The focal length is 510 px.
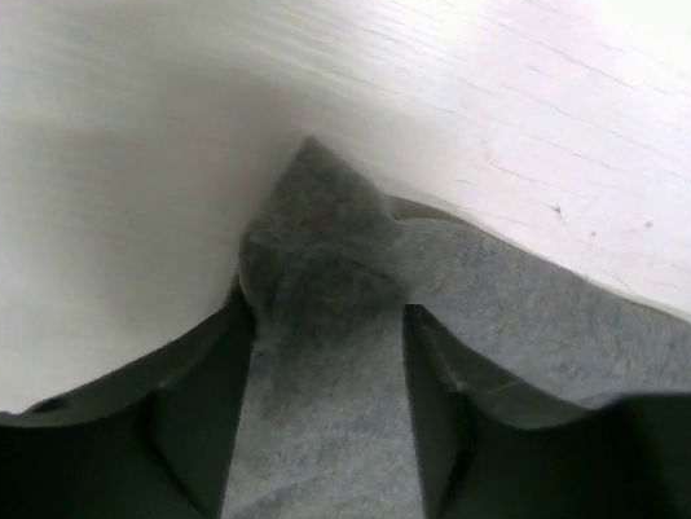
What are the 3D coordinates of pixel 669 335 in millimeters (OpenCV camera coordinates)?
(126, 30, 196)

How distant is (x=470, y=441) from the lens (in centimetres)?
6.6

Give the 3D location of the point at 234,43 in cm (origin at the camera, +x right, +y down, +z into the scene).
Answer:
(-2.4, -4.7, 11.0)

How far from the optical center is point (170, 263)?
14.1 cm

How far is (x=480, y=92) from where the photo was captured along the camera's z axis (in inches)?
5.07

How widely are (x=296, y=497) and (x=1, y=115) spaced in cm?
17.0

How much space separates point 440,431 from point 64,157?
104mm

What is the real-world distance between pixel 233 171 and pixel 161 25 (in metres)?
0.037

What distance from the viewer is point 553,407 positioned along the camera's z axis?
73mm

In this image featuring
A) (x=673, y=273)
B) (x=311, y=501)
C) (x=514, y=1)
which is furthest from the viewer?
(x=311, y=501)

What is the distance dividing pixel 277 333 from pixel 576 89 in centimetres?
10.8

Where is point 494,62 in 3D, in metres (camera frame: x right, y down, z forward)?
(0.037, -0.049, 0.125)

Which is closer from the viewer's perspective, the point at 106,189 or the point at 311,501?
the point at 106,189

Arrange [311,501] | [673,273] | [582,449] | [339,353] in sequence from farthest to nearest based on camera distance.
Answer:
[311,501] → [673,273] → [339,353] → [582,449]

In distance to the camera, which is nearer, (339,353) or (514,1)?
(514,1)

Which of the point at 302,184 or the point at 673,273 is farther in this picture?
the point at 673,273

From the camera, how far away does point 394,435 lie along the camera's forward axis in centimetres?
19.3

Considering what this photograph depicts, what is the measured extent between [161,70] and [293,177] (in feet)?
0.128

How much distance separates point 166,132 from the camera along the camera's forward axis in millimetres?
119

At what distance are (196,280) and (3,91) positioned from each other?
6.5cm

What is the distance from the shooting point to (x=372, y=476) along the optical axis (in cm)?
20.9

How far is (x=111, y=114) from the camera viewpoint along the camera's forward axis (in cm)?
11.4

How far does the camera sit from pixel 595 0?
0.395 feet
